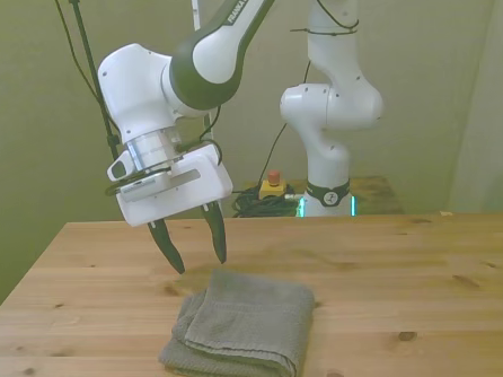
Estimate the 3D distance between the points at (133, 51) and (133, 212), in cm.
24.4
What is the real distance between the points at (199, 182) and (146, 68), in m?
0.181
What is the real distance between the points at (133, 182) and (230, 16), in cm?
28.4
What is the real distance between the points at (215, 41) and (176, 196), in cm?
23.0
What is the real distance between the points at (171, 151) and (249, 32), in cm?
20.6
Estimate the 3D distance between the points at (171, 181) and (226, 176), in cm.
8.6
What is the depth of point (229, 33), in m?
0.623
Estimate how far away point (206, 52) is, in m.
0.597
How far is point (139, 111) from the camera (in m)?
0.647
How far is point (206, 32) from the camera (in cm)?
60.8
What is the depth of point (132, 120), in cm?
65.0
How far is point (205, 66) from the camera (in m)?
0.596
